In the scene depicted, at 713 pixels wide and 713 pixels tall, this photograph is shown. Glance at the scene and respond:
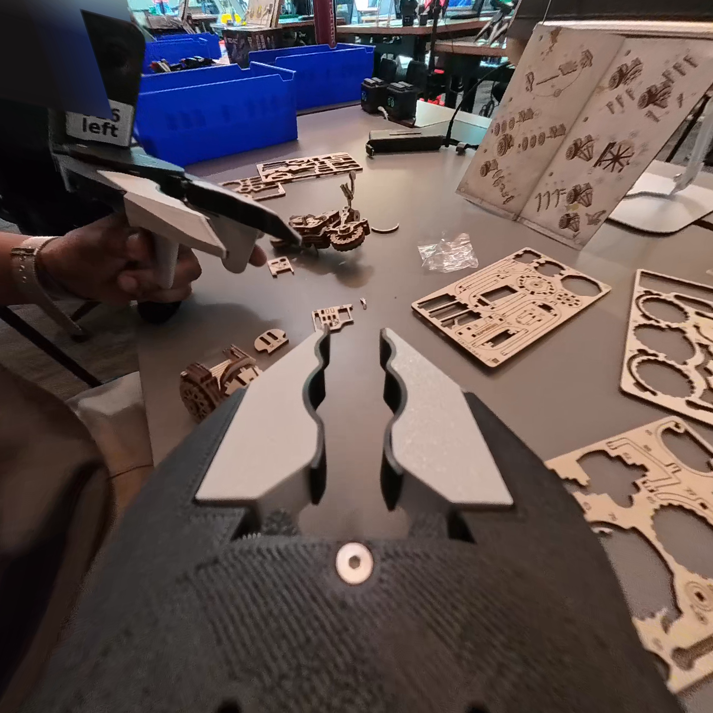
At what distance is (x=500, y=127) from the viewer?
0.351m

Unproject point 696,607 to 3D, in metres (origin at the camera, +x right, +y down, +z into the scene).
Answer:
(0.150, 0.110, 0.132)

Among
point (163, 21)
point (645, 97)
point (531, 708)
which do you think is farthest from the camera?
point (163, 21)

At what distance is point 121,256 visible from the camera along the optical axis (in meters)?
0.221

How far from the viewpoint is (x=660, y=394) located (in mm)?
199

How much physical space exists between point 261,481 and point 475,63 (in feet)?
8.200

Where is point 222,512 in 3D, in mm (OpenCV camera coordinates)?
(-27, 32, 61)

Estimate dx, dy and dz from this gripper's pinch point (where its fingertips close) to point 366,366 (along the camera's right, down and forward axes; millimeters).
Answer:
(8, 22, 78)

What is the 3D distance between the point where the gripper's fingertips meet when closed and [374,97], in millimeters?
815

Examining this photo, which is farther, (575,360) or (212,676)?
(575,360)

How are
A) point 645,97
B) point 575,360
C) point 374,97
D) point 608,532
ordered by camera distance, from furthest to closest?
point 374,97 > point 645,97 > point 575,360 > point 608,532

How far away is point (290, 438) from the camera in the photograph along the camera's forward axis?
7.7cm

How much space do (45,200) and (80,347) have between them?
1.897ft

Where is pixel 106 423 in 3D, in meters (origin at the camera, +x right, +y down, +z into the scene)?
(-0.245, 0.066, 0.293)

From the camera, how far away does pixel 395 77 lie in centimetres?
69.5

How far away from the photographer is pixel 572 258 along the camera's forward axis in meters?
0.311

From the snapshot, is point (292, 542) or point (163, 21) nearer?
point (292, 542)

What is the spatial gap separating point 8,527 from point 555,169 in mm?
524

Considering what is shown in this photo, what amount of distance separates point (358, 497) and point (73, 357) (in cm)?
156.1

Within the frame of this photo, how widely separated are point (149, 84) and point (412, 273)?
0.698 metres

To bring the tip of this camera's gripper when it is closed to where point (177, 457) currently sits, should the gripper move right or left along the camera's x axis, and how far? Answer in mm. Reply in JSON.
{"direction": "left", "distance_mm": 43}

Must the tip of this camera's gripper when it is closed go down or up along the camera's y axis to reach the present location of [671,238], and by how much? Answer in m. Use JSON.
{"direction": "up", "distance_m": 0.114}

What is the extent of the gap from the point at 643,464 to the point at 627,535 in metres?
0.044

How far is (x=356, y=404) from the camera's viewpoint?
0.209 meters

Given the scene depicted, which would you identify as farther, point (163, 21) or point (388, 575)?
point (163, 21)

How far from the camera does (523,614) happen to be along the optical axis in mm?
44

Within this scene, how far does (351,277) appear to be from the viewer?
12.07 inches
